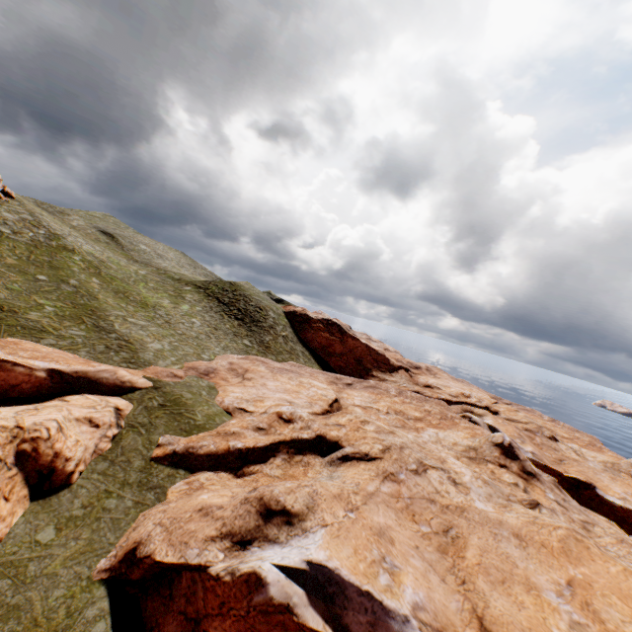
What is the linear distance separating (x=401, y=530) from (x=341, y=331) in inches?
1703

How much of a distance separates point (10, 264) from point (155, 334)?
50.4 ft

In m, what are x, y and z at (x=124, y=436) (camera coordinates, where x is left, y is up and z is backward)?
(12.59, -7.97, -20.83)

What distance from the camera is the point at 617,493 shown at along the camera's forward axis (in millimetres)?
37500

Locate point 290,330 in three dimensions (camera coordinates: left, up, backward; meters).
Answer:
(4.55, -2.59, -57.06)

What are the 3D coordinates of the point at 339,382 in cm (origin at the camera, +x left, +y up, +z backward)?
(-319, -918, -4350)

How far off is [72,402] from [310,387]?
22.1 meters

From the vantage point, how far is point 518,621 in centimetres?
1355

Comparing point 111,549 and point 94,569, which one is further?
point 111,549

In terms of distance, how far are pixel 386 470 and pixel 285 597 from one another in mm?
11918

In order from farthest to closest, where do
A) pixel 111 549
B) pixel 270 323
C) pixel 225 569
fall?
1. pixel 270 323
2. pixel 111 549
3. pixel 225 569

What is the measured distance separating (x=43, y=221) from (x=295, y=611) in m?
54.1

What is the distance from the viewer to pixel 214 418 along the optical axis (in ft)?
83.8

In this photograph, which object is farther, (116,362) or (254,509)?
(116,362)

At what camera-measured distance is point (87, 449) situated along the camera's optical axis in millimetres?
18234

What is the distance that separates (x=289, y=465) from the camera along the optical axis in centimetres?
2208

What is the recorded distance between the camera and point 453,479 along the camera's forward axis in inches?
964

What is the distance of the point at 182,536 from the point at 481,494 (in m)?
21.1

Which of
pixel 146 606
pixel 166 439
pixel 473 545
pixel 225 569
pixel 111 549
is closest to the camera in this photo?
pixel 225 569

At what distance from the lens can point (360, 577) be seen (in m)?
13.1

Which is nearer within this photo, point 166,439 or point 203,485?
point 203,485

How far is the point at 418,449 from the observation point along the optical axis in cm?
2830

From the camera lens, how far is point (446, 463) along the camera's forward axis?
89.4ft
